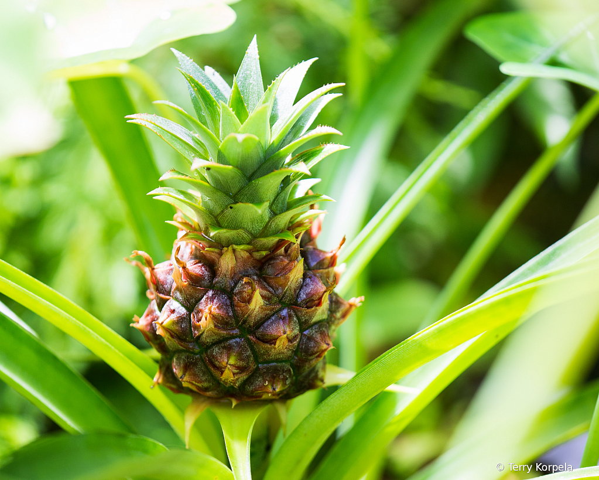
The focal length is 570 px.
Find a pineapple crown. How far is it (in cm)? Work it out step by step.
Location: (243, 155)
Opposite edges: (238, 243), (254, 36)
Apparent size = sqrt((254 - 238)^2 + (243 - 36)^2) = 208 px
Physical size ≈ 8.3 cm
Depth = focal length * physical size / apparent size = 570 * 8.3 / 208 = 22.7 cm
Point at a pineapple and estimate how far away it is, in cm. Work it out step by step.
Location: (244, 241)
Opposite edges: (241, 400), (253, 40)
Apparent size = sqrt((253 - 241)^2 + (400 - 40)^2) = 360 px
Physical size ≈ 14.3 cm
Depth = focal length * physical size / apparent size = 570 * 14.3 / 360 = 22.6 cm
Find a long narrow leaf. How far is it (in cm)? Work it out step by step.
Location: (125, 157)
Opposite edges: (92, 78), (164, 255)
Apparent size = sqrt((164 - 92)^2 + (255 - 78)^2) = 191 px
Physical size ≈ 10.3 cm
Depth = focal length * physical size / apparent size = 570 * 10.3 / 191 = 30.7 cm
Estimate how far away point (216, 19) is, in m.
0.270
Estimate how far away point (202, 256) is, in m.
0.231
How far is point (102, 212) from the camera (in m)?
0.456
